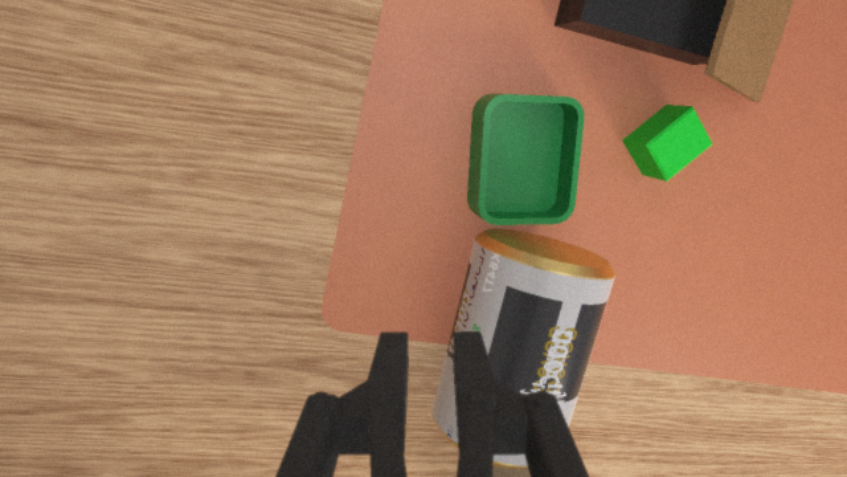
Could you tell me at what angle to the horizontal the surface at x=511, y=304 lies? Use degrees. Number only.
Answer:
41
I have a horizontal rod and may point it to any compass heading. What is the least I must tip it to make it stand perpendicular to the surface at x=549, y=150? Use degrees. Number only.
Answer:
90
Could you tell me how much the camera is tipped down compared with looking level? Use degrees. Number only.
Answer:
70
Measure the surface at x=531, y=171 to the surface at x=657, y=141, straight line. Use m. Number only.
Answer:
0.069
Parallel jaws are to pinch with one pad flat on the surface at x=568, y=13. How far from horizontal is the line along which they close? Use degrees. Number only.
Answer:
0
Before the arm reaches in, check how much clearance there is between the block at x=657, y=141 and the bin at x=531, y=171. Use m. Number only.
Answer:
0.035
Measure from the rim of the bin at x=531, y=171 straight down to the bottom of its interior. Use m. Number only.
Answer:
0.017
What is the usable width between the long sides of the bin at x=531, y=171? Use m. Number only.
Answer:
0.049
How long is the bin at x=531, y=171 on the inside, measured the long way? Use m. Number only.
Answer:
0.061
